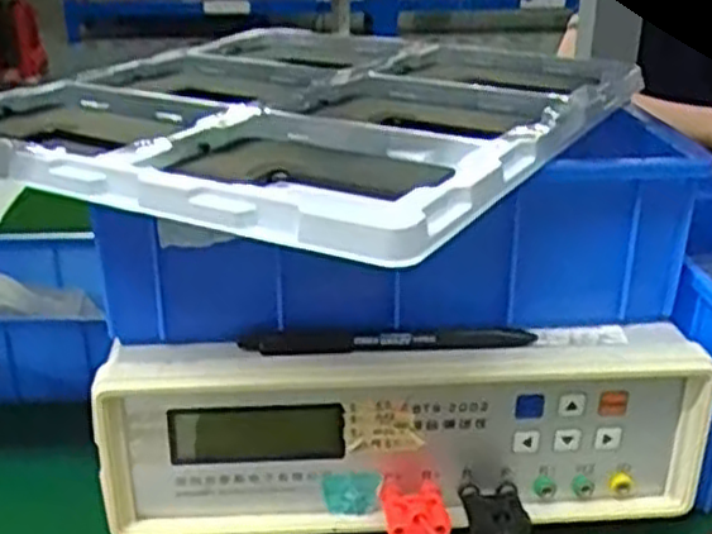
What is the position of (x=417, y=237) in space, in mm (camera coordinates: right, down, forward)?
(21, -10, 300)

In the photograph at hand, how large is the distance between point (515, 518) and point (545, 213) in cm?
14.3

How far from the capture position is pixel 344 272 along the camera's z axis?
41.5cm

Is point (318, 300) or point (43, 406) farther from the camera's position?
point (43, 406)

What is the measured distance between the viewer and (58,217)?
34.66 inches

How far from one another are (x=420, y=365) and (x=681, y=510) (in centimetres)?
15.5

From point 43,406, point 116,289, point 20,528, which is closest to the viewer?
point 116,289

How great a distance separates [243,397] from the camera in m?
0.414

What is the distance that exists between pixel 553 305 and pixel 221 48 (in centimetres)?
31.4

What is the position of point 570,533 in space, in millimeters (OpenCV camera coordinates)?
(108, 134, 452)

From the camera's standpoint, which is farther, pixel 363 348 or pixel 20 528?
pixel 20 528

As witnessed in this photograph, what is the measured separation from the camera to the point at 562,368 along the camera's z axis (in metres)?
0.421

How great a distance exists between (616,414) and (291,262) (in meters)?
0.172

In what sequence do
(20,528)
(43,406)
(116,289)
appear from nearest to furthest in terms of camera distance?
(116,289) < (20,528) < (43,406)

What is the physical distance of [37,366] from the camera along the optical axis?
0.573 metres

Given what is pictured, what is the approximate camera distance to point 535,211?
41.5 centimetres

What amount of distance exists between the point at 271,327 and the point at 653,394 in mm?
184

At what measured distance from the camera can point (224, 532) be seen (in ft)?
1.449

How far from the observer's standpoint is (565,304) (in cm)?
44.3

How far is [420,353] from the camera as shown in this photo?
0.421 metres

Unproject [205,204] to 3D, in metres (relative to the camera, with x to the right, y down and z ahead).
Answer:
(-0.057, -0.024, 0.333)

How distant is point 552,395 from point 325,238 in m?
0.170
